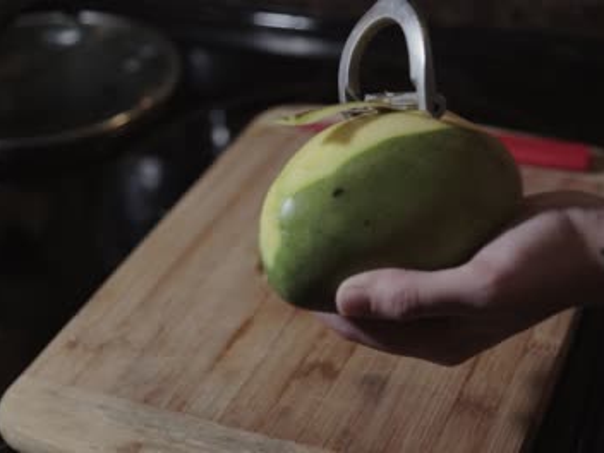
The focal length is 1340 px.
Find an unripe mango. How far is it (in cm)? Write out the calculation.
Position in the image: (383, 201)
Edge pixels: (259, 246), (510, 160)
Apparent size = √((510 − 259)² + (246 − 160)²) = 265 px
Real size ≈ 12.5 cm
Distance = focal length × real size ÷ apparent size = 1340 × 12.5 ÷ 265 = 63.2 cm
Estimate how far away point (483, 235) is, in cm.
63.8
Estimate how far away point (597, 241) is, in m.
0.618
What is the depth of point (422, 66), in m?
0.618
